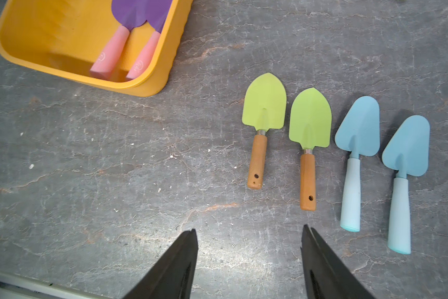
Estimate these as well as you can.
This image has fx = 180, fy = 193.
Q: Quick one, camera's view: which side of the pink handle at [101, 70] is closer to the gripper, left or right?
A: right
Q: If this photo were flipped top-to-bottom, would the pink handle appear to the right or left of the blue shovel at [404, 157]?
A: left
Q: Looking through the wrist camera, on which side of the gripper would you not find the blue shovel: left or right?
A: left
